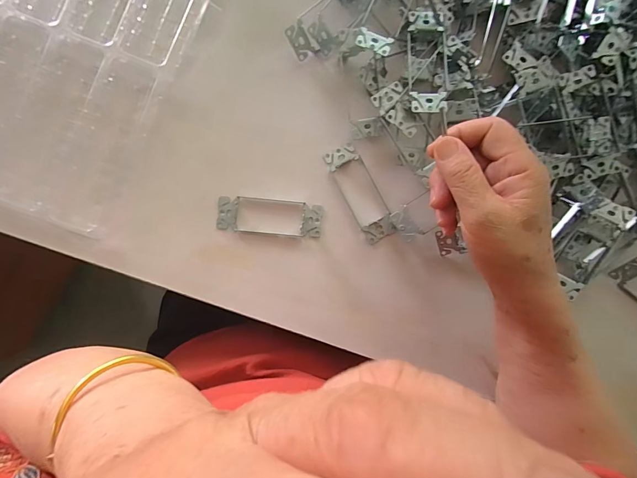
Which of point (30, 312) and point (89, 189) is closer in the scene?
point (89, 189)

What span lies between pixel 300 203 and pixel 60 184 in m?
0.242

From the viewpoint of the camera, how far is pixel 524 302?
0.255 metres

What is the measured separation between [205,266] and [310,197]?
129mm

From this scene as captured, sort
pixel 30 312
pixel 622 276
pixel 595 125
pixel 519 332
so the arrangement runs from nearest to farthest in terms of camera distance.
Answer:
pixel 519 332, pixel 595 125, pixel 622 276, pixel 30 312

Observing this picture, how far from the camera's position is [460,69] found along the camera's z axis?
0.332 metres

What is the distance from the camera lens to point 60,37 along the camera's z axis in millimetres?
323

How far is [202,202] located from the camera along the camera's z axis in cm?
34.1

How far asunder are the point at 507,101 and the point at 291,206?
23.3 centimetres

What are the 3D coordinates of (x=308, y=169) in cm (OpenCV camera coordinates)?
(-1.0, -7.3, 35.1)

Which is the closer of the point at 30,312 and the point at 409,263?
the point at 409,263

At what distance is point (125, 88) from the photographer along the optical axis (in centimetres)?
33.7

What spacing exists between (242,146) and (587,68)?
0.348m

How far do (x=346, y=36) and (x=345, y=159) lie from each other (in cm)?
11.8

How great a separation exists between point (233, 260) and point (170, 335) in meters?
0.165

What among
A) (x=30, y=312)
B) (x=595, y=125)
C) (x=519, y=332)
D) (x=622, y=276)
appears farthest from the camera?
(x=30, y=312)

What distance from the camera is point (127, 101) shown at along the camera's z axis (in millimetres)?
337

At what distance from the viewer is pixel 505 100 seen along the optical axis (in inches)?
12.74

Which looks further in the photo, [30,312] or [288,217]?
[30,312]

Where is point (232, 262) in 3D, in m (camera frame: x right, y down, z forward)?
(-0.089, 0.024, 0.345)

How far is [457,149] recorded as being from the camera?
0.801 feet

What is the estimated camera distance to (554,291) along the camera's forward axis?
0.247 m

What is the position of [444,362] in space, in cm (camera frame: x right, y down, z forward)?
(13.2, 13.1, 35.3)
